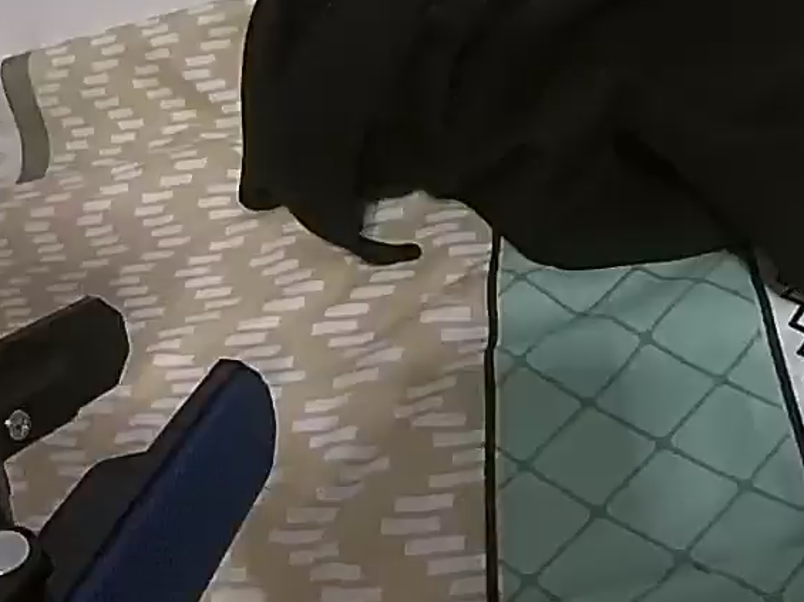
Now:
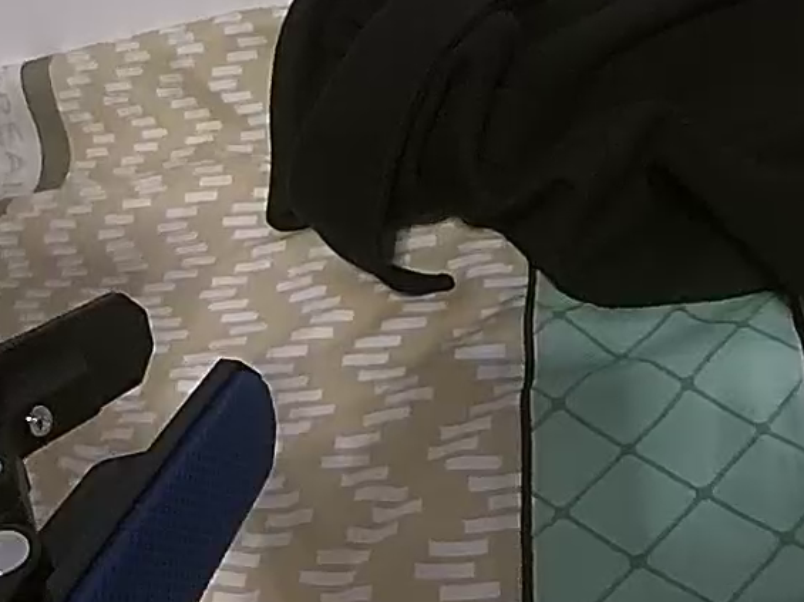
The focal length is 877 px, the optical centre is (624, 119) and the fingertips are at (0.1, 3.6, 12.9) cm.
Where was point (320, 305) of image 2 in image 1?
[293, 277]
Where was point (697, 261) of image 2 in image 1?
[662, 220]
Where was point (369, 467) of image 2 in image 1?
[338, 428]
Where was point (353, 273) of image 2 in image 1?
[324, 247]
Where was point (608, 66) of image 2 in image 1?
[569, 38]
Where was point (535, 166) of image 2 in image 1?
[500, 136]
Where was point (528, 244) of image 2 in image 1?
[493, 211]
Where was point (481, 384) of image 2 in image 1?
[447, 346]
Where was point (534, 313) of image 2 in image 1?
[498, 277]
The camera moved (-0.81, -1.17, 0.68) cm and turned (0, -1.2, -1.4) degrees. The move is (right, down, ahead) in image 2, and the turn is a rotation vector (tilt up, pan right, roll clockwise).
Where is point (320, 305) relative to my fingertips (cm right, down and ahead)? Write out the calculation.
Match in image 1: (293, 277)
Lens distortion: noticeable, but triangulation still works here
Without the rotation = (293, 277) rotated by (0, 1.2, 1.4) degrees = (310, 268)
Shift in y = 268 - 305 = -37 px
Pixels from centre = 268 - 119 = 149 px
Depth = (focal length * move down - pixels from centre * move ahead) / shift = (877 * (-1.17) - 149 * 0.68) / (-37) = (-1026.09 - 101.32) / (-37) = -1127.41 / (-37) = 30.5 cm
Right of the camera: about -11.2 cm
Down from the camera: about 6.9 cm
Offset = (right, down, depth) - fingertips = (-11.2, 6.9, 30.5) - (0.1, 3.6, 12.9) = (-11.3, 3.3, 17.6) cm
Would closing now pinch that exact spot? no
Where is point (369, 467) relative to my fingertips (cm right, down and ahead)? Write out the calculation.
Match in image 1: (338, 428)
Lens distortion: too large to triangulate
Depth by eye: about 24.2 cm
Right of the camera: about -7.7 cm
Down from the camera: about 10.5 cm
Offset = (right, down, depth) - fingertips = (-7.7, 10.5, 24.2) - (0.1, 3.6, 12.9) = (-7.8, 6.9, 11.3) cm
Would closing now pinch that exact spot? no
